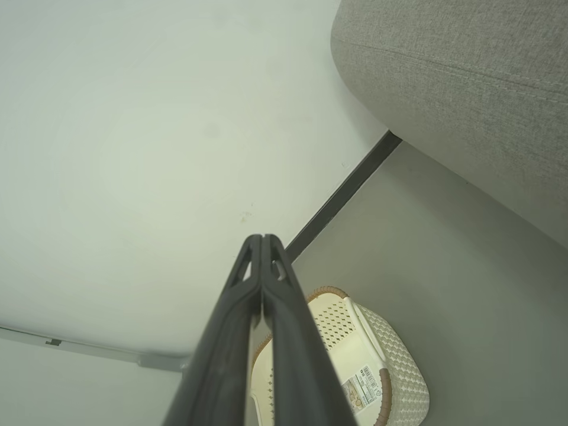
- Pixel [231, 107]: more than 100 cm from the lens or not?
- Nope
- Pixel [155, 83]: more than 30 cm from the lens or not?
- Yep
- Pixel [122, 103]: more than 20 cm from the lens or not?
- Yep
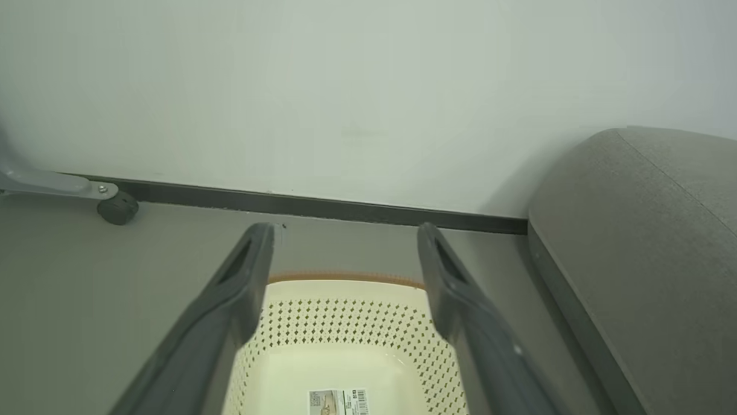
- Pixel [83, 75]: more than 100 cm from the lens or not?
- Nope
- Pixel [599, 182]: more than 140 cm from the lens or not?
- Nope
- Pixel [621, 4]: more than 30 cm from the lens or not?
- Yep
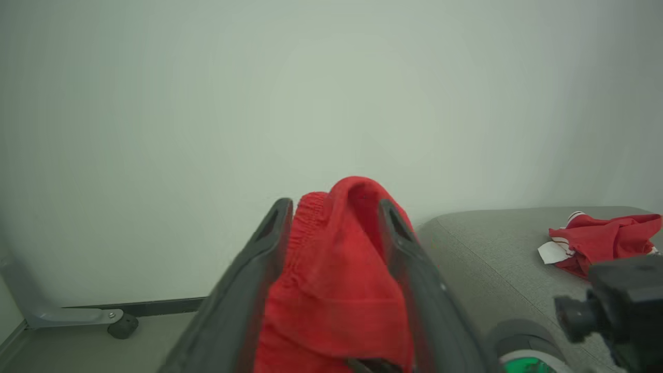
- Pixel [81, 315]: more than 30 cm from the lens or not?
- Yep
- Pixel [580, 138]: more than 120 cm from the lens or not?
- Nope
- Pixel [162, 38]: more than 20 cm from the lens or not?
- Yep
